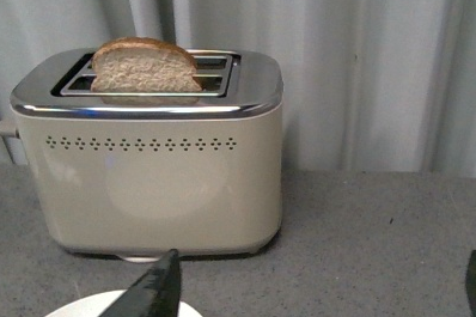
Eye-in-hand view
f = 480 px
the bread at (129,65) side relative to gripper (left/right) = left
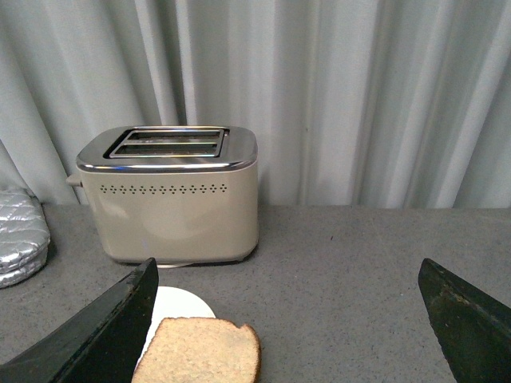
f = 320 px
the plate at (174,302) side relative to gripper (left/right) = left
